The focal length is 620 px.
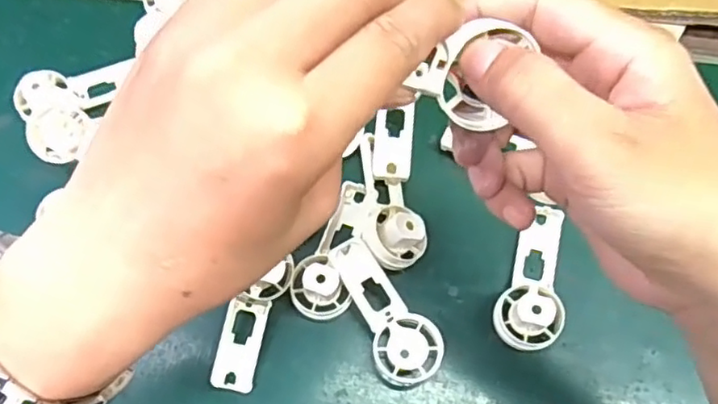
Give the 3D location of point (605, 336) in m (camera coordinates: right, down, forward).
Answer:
(0.149, 0.083, 0.375)

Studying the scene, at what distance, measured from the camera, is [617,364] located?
37.2 cm

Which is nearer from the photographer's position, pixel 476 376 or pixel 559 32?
pixel 559 32

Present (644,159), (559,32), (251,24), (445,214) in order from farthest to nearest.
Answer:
(445,214), (559,32), (644,159), (251,24)

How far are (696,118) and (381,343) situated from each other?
0.21 meters

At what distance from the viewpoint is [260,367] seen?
0.37 metres

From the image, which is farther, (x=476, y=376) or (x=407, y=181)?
(x=407, y=181)

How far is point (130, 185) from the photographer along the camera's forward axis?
183mm

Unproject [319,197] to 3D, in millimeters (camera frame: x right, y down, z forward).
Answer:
(-14, -1, 211)

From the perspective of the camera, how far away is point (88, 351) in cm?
19.5

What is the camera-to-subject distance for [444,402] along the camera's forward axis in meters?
0.36

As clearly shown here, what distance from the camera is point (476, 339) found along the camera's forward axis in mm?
379

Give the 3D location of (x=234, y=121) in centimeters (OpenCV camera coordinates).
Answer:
(-3.4, -2.1, 16.6)

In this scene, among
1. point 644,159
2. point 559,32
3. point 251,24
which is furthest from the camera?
point 559,32

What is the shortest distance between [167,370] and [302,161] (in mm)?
250

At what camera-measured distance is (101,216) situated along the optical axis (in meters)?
0.19

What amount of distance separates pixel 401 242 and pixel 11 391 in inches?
9.06

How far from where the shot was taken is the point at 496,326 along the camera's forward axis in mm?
374

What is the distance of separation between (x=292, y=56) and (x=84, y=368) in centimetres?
12.3

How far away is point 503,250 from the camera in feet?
1.31

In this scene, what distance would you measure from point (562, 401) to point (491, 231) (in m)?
0.11

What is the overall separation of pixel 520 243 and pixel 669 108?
20.5 cm

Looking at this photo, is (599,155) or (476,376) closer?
(599,155)
